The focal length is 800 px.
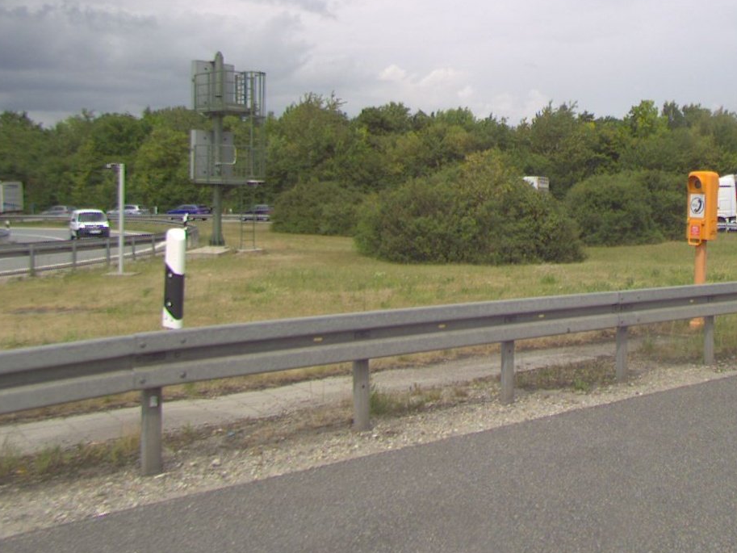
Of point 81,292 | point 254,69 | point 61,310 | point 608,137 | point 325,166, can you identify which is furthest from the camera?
point 325,166

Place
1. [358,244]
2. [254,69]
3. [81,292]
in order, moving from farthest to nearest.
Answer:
[358,244] → [254,69] → [81,292]

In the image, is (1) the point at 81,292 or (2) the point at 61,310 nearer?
(2) the point at 61,310

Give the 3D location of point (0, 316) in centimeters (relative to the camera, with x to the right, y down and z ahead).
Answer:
(-517, 50, 1253)

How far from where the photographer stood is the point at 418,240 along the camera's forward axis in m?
23.9

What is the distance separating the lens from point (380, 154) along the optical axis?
75.7 metres

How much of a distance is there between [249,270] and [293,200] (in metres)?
33.7

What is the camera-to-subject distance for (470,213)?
24481 millimetres

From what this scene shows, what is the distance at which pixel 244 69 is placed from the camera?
86.7ft

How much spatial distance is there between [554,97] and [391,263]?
49165 millimetres

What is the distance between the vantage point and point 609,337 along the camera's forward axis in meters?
9.21

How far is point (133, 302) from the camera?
1380 centimetres

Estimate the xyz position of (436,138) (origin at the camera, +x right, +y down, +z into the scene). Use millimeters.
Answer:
(6064, -11852, 70860)

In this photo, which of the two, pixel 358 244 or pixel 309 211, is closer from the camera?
pixel 358 244

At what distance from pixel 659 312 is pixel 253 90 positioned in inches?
882

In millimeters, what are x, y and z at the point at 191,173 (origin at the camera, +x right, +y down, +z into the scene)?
(-5819, -3372, 28064)

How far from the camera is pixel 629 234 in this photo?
3620cm

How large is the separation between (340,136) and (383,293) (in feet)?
218

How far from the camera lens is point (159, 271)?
823 inches

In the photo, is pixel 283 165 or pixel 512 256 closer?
pixel 512 256

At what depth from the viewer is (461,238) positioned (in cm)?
2391

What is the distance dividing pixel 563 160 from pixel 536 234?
4081 centimetres

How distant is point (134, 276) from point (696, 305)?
14429mm
